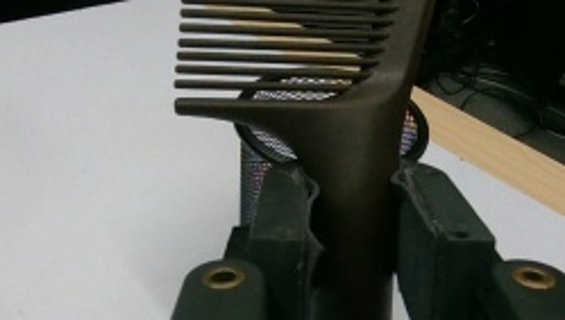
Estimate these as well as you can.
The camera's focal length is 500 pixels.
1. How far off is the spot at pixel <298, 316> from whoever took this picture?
It's 0.071 m away.
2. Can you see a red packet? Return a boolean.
False
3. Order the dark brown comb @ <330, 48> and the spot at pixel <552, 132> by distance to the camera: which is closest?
the dark brown comb @ <330, 48>
